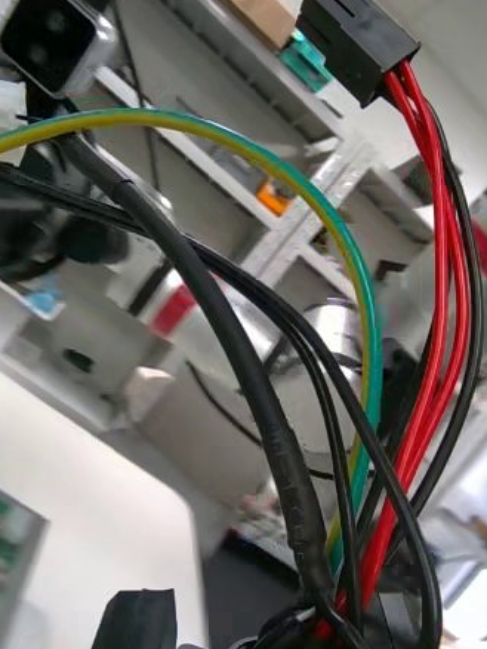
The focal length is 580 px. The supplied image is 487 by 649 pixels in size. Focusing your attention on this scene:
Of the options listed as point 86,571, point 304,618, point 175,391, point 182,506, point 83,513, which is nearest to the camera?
point 304,618

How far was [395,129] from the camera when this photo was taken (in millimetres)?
2978

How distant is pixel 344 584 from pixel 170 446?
6.346 feet

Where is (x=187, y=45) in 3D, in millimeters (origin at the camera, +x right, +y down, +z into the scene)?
(-274, -1375, 2925)

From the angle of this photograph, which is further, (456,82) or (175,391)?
(456,82)

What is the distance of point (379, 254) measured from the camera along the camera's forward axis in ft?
10.507

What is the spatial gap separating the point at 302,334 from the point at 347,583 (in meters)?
0.049

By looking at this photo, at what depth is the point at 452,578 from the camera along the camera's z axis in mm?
3014

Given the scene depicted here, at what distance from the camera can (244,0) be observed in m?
2.409

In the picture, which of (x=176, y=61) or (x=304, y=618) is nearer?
(x=304, y=618)

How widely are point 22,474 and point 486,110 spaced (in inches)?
124.54

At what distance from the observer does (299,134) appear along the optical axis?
3.038 meters

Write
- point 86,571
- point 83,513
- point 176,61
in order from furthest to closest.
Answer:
point 176,61 → point 83,513 → point 86,571

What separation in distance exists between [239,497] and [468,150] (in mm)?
2244

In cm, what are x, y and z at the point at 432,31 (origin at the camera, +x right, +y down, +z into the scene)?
(92.8, -143.2, 283.6)

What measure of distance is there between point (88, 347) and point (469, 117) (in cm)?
231.1

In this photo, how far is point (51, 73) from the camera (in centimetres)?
29.6

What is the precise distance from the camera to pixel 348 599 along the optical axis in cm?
9.0

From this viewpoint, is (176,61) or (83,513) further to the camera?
(176,61)

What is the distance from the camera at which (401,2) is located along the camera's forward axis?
2.802 m

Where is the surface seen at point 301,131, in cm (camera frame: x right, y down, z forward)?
(30.1, -99.8, 303.0)

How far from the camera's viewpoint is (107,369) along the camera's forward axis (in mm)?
2816

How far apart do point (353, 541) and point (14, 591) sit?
0.779 feet
